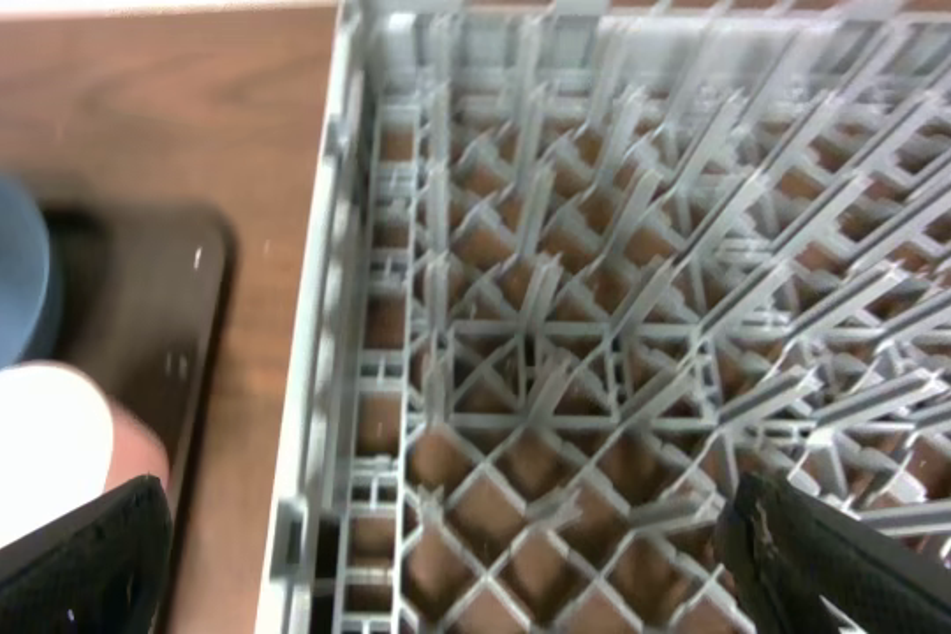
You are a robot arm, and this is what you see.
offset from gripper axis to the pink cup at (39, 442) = Left 16.5 cm, then down 7.4 cm
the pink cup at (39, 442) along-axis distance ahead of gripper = 11.7 cm
